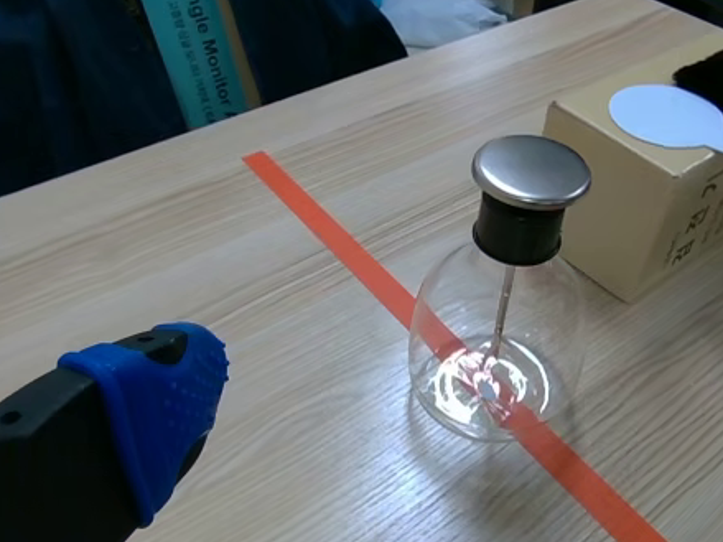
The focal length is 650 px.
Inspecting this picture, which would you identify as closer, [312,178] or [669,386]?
[669,386]

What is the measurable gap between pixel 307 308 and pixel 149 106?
0.283 metres

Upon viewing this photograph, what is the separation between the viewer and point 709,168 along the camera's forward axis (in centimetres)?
35.8

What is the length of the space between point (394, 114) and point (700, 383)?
0.343 m

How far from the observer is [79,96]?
58.9 centimetres

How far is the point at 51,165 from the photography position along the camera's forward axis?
2.039 ft

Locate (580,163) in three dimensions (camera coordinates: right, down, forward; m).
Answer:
(0.091, -0.045, 0.265)

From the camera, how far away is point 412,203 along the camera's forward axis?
1.618 feet

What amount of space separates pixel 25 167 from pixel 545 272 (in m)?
0.520

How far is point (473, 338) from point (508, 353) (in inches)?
0.74

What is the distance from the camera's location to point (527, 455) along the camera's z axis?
1.104 ft

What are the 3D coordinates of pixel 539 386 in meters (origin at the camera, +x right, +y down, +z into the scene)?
(0.092, 0.059, 0.324)

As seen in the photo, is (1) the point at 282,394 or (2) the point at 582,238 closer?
(1) the point at 282,394

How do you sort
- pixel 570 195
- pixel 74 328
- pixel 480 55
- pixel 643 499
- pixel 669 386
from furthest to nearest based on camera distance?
pixel 480 55, pixel 74 328, pixel 669 386, pixel 643 499, pixel 570 195

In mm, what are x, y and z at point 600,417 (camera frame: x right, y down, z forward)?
(135, 83, 351)

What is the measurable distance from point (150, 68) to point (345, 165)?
20.3 cm

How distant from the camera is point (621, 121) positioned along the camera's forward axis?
1.231ft

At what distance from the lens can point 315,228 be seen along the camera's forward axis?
1.568 feet

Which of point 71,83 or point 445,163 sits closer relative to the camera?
point 445,163

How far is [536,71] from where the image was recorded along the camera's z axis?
626 millimetres

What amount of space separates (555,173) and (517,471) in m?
0.162

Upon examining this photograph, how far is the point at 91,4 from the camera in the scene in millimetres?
570

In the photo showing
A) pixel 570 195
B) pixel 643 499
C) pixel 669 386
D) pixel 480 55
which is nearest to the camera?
pixel 570 195
